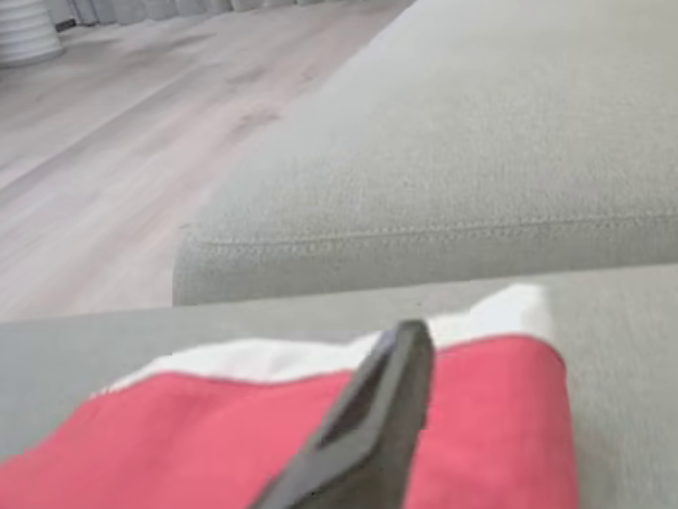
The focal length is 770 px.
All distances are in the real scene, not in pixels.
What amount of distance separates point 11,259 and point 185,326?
4.147 ft

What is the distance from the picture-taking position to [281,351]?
27.2cm

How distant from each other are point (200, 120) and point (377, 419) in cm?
214.1

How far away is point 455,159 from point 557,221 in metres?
0.10

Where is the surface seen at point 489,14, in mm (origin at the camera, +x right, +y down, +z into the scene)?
(193, -316, 1005)

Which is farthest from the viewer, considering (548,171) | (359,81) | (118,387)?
(359,81)

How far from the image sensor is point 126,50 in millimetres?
3238

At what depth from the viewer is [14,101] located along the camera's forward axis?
9.065 ft

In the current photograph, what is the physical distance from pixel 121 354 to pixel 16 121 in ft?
7.50

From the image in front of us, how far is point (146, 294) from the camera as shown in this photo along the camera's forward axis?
1323 mm

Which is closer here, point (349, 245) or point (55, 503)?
point (55, 503)

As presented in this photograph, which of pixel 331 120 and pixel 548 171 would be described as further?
pixel 331 120

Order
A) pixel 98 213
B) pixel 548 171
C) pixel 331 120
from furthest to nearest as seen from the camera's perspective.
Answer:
pixel 98 213 > pixel 331 120 > pixel 548 171

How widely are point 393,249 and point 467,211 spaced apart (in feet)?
0.19

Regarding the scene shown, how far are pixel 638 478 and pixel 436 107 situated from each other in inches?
19.28

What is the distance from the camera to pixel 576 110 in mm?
603

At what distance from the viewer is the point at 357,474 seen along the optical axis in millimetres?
83

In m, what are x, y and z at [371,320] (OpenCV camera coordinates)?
(0.015, 0.030, 0.360)

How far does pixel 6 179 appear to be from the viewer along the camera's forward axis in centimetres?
202.9

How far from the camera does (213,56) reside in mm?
2899

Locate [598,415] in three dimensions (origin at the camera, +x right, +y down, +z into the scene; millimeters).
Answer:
(88, 57, 255)

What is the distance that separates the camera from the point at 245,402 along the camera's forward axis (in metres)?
0.25
